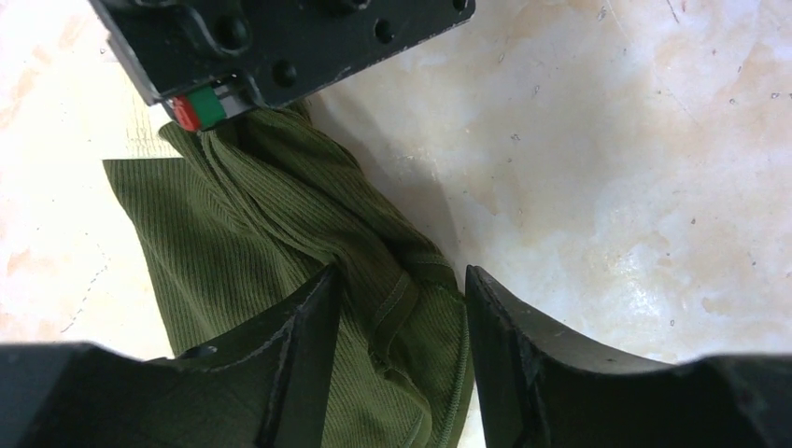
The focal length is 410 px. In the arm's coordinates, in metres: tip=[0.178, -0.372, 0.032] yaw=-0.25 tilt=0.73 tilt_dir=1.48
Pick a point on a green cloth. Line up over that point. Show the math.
Green cloth: pixel (257, 210)
Spot straight below the gripper: (403, 275)
Offset right in the picture ≈ -0.052 m
Offset up in the picture ≈ 0.025 m
Picture right, in the arm's axes = (cos(yaw), sin(yaw)) = (cos(-0.25), sin(-0.25)) = (0.969, -0.247)
Picture up, in the arm's axes = (-sin(yaw), cos(yaw)) = (0.247, 0.969)
Move = offset right × picture right + offset up × picture up = -0.052 × (0.969, -0.247) + 0.025 × (0.247, 0.969) = (-0.044, 0.037) m
New position = tip + move = (0.178, -0.372) + (-0.044, 0.037) = (0.134, -0.335) m
Distance to move = √((-0.044)² + 0.037²) = 0.057 m
Lined up before moving (within 0.02 m)? 0.057 ≥ 0.02, so no
